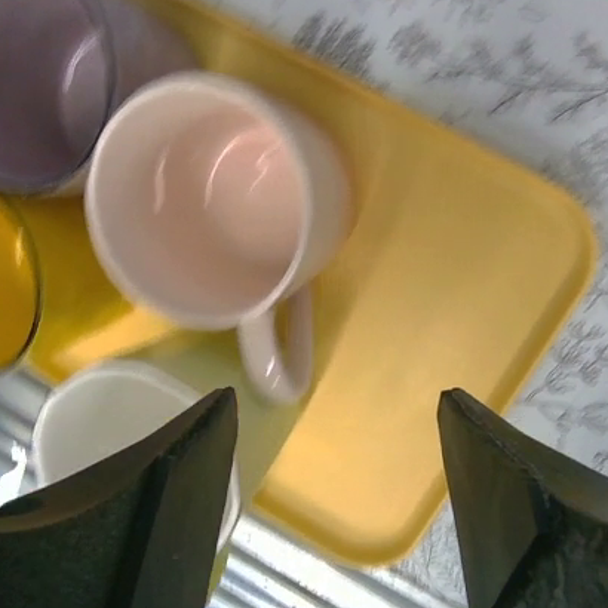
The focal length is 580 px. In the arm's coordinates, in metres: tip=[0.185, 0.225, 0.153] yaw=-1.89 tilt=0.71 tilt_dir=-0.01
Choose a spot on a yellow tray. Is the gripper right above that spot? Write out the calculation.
Yellow tray: at (461, 270)
Spot straight below the gripper: (414, 308)
Offset right in the image ≈ 0.022 m
Offset up in the image ≈ 0.019 m
Image right, in the arm's axes = (cos(yaw), sin(yaw)) = (cos(-1.89), sin(-1.89)) = (-0.314, -0.949)
Image up, in the arm's axes = (-sin(yaw), cos(yaw)) = (0.949, -0.314)
Move = offset right * image right + offset up * image up = 0.022 * (-0.314, -0.949) + 0.019 * (0.949, -0.314) = (0.011, -0.027) m
Target = tip + move = (0.185, 0.225) + (0.011, -0.027) = (0.196, 0.198) m
Length of the move = sqrt(0.011^2 + (-0.027)^2) = 0.029 m
Lined up (within 0.02 m)? 0.029 >= 0.02, so no
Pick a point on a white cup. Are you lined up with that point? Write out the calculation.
White cup: at (218, 209)
Spot straight below the gripper: (414, 308)
Offset right in the image ≈ -0.098 m
Offset up in the image ≈ 0.048 m
Image right, in the arm's axes = (cos(yaw), sin(yaw)) = (cos(-1.89), sin(-1.89)) = (-0.314, -0.949)
Image up, in the arm's axes = (-sin(yaw), cos(yaw)) = (0.949, -0.314)
Move = offset right * image right + offset up * image up = -0.098 * (-0.314, -0.949) + 0.048 * (0.949, -0.314) = (0.076, 0.078) m
Target = tip + move = (0.185, 0.225) + (0.076, 0.078) = (0.261, 0.303) m
Length of the move = sqrt(0.076^2 + 0.078^2) = 0.109 m
Lined up (within 0.02 m)? 0.109 >= 0.02, so no
